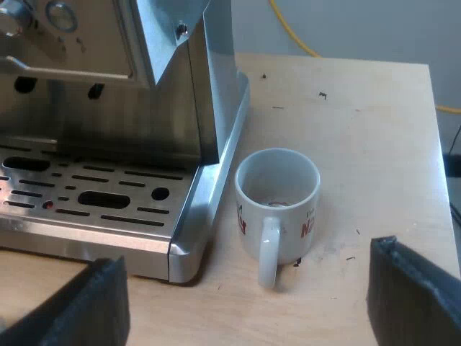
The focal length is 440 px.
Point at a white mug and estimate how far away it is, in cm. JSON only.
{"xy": [277, 180], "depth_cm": 46.5}
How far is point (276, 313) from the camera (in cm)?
42.8
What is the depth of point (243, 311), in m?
0.431
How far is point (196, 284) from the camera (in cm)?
45.3
